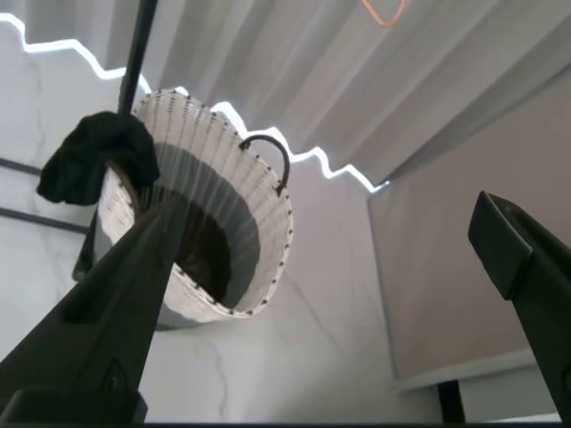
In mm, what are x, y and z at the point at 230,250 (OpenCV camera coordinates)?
(-152, 99, 1054)

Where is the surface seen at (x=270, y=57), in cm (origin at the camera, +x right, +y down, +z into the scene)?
(-5.2, -54.1, 132.2)

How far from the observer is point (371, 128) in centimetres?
153.9

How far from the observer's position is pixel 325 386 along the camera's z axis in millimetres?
1216

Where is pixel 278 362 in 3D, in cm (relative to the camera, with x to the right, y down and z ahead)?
(-2.1, 45.4, 117.4)

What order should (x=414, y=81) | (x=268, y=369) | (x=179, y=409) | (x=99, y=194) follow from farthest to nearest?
1. (x=414, y=81)
2. (x=268, y=369)
3. (x=179, y=409)
4. (x=99, y=194)

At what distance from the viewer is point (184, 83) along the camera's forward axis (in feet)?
4.593

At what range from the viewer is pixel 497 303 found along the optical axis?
1.118m

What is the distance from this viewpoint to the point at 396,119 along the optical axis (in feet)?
4.901

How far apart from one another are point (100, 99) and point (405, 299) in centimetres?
127.9

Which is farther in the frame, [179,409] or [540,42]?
[540,42]

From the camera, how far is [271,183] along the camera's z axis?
87.4 cm

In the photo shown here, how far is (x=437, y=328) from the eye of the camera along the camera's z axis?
4.144ft

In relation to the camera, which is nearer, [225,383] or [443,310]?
[225,383]

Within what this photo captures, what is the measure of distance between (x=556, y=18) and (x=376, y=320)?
1.159 m

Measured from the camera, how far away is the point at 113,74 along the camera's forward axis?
1.354 metres

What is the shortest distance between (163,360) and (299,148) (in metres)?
0.994

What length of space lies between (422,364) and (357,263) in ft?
1.461

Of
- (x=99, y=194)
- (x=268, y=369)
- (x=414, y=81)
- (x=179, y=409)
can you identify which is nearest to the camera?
(x=99, y=194)

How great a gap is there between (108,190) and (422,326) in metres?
1.098

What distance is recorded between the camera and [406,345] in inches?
53.14

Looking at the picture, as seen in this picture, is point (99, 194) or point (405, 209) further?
point (405, 209)

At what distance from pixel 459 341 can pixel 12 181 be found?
1.378 meters
